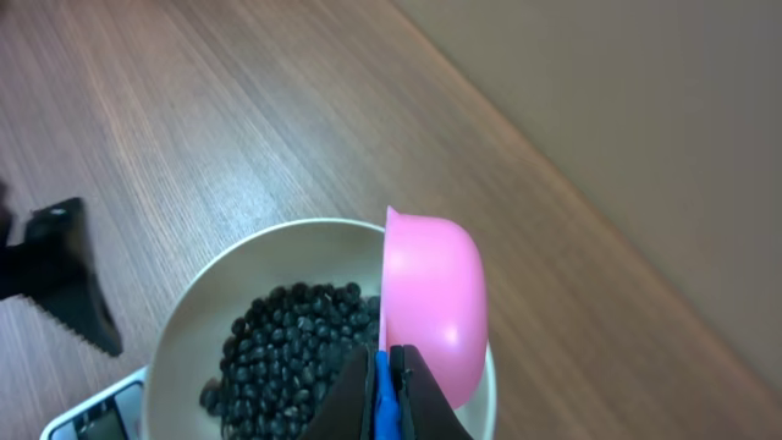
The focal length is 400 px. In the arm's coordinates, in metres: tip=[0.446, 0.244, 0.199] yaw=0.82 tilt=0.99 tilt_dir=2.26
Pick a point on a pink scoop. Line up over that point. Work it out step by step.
Pink scoop: at (433, 293)
Where the gripper would land: (386, 364)
Gap right in the image ~ 0.016 m
Gap up in the image ~ 0.023 m
Image right, in the arm's axes = (cos(yaw), sin(yaw)) = (cos(0.82), sin(0.82)) = (0.682, 0.731)
Image up, in the arm's axes = (-sin(yaw), cos(yaw)) = (-0.731, 0.682)
Move = gap right * image right + gap up * image up = 0.016 * (0.682, 0.731) + 0.023 * (-0.731, 0.682) = (-0.006, 0.027) m
Target = tip + move = (0.446, 0.244) + (-0.006, 0.027) = (0.440, 0.271) m
Distance to move = sqrt((-0.006)**2 + 0.027**2) = 0.028 m
Lined up before the move (within 0.02 m)? 0.028 >= 0.02, so no
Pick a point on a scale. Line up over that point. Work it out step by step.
Scale: at (104, 419)
Where the gripper would land: (386, 364)
Gap right in the image ~ -0.135 m
Gap up in the image ~ 0.000 m
Image right, in the arm's axes = (cos(yaw), sin(yaw)) = (cos(0.82), sin(0.82)) = (0.682, 0.731)
Image up, in the arm's axes = (-sin(yaw), cos(yaw)) = (-0.731, 0.682)
Move = gap right * image right + gap up * image up = -0.135 * (0.682, 0.731) + 0.000 * (-0.731, 0.682) = (-0.092, -0.099) m
Target = tip + move = (0.446, 0.244) + (-0.092, -0.099) = (0.354, 0.145) m
Distance to move = sqrt((-0.092)**2 + (-0.099)**2) = 0.135 m
Lined up before the move (within 0.02 m)? 0.135 >= 0.02, so no
